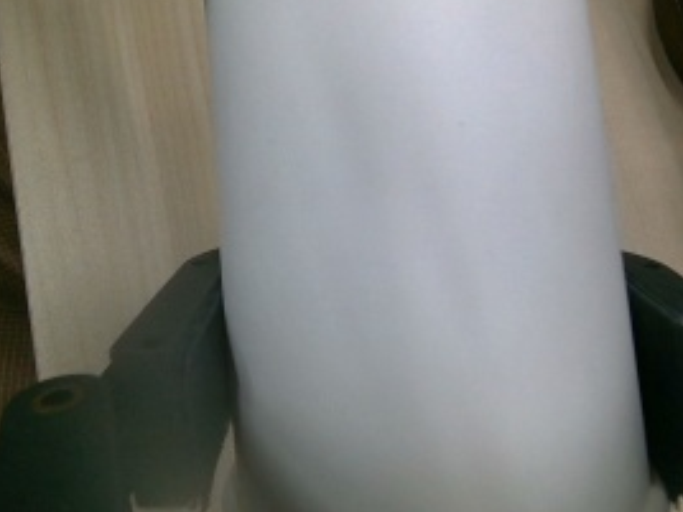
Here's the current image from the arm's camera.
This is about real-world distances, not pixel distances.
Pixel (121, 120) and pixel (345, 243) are 130 millimetres apart.
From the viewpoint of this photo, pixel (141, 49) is 165 millimetres away.
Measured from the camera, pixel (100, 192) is 157 millimetres away.
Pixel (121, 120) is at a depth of 161 millimetres.
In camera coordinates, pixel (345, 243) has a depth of 54 millimetres.
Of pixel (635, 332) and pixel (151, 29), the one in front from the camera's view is pixel (635, 332).
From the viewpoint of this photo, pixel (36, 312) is 149 millimetres away.
